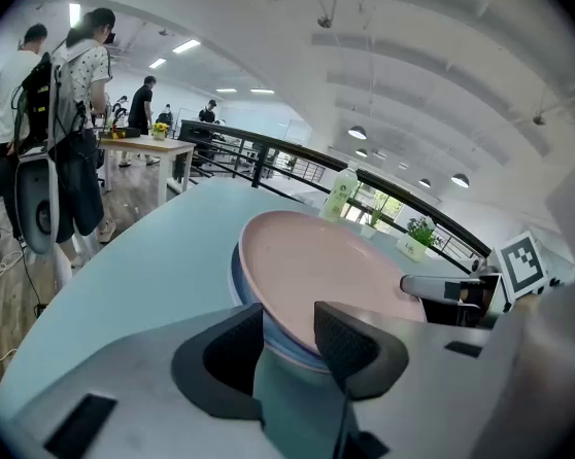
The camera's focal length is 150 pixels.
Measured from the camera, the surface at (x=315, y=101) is three hundred seventy-one centimetres away.
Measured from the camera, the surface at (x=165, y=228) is twenty-three centimetres away.
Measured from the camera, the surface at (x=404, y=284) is seventeen centimetres away.
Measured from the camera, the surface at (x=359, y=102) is three hundred seventy-one centimetres away.
